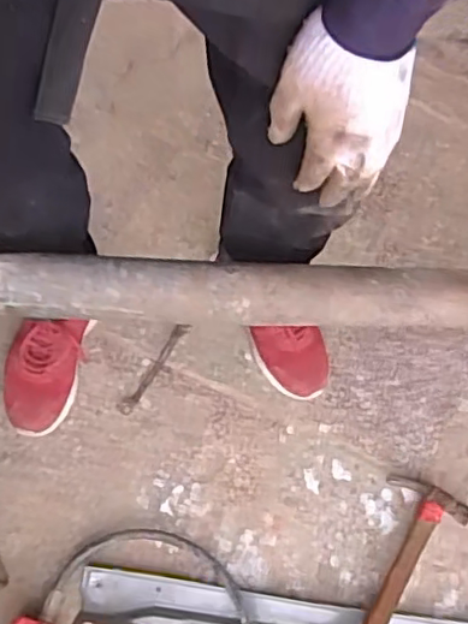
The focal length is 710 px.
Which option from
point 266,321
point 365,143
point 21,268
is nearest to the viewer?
point 365,143

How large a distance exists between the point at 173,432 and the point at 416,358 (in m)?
0.408

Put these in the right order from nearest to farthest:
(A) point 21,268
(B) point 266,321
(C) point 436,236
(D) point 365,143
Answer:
1. (D) point 365,143
2. (A) point 21,268
3. (B) point 266,321
4. (C) point 436,236

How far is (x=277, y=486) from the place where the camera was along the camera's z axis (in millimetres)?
1022

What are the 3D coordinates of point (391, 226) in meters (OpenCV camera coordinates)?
(0.282, -0.151, 1.288)

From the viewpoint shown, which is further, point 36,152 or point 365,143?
point 36,152

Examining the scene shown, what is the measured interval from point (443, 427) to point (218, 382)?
1.156 feet

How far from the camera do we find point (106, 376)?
108.0cm

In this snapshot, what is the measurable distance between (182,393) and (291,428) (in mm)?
175

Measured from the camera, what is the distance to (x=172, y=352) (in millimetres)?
1105

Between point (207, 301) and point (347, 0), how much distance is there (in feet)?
1.179

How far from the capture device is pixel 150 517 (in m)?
0.981

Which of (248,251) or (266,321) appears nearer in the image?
(266,321)

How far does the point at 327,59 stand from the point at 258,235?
1.133 ft

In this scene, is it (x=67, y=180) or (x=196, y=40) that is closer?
(x=67, y=180)

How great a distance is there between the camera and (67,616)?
2.960ft

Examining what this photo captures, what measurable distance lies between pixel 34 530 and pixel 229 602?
0.949ft

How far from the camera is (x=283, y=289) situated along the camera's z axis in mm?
826

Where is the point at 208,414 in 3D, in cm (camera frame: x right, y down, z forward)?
(-3.8, 15.6, 106.9)

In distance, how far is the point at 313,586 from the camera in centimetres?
95.7

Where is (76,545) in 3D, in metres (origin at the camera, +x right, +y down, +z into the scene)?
(-0.219, 0.324, 0.961)

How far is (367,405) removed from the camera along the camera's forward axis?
3.581 ft

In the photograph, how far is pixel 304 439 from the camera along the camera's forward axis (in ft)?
3.479
